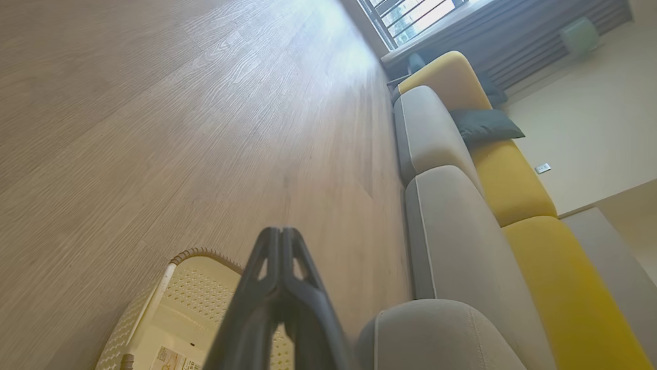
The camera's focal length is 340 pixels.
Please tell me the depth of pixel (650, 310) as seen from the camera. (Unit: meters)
1.71 m
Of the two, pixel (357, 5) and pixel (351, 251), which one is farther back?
pixel (357, 5)
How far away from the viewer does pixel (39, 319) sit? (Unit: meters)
0.37 m
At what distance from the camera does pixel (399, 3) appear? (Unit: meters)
3.66 m
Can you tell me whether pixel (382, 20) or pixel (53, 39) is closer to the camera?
pixel (53, 39)
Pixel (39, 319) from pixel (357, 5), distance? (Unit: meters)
3.76 m
